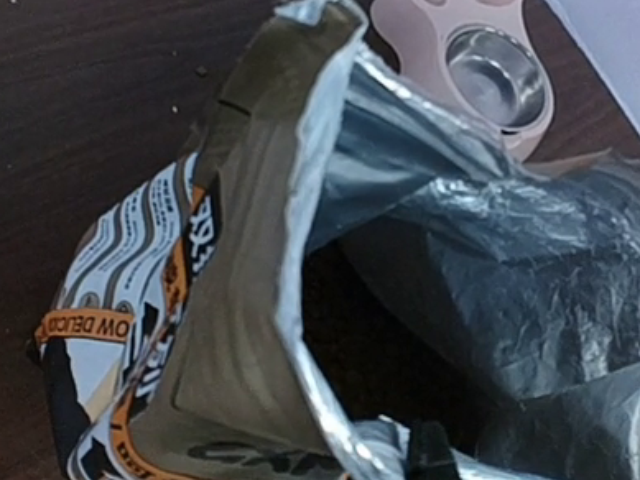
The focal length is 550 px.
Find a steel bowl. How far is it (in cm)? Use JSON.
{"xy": [499, 74], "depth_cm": 56.4}
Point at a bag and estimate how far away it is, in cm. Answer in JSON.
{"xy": [556, 283], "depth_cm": 18.1}
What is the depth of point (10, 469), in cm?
25.0
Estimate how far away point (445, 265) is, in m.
0.202
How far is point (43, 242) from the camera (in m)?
0.323
